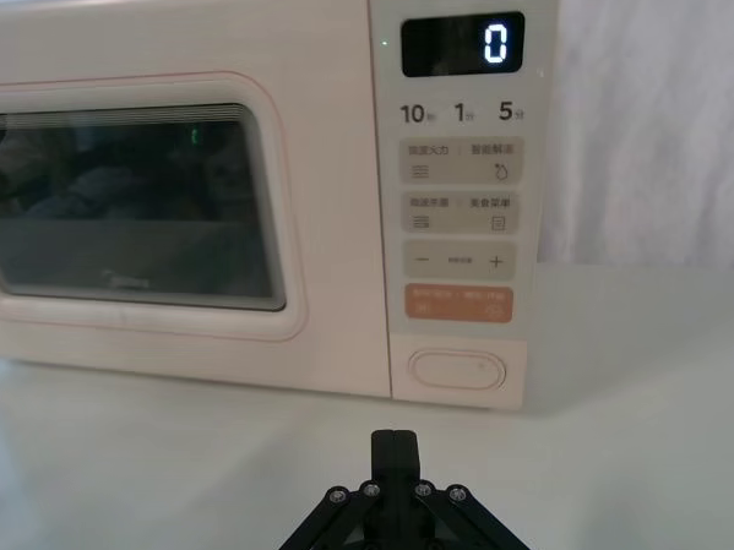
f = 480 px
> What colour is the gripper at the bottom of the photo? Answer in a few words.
Black
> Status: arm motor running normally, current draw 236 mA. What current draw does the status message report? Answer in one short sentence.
The reported current draw is 236 mA.
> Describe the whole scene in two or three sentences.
A pale pink microwave with a dark window sits on a white surface, with its control panel on the right. The panel has a lit digital display, several grey buttons, an orange one and a large pale button below. A closed black gripper points in from the bottom edge, and a pale backdrop is visible at the right.
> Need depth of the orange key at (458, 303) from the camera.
About 26.7 centimetres from the camera.
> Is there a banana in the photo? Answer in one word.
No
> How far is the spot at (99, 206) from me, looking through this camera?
The spot at (99, 206) sits about 29.8 centimetres away.
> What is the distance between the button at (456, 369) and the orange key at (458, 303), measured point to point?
4.6 centimetres or so.
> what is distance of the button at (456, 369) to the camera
Approximately 28.9 centimetres.
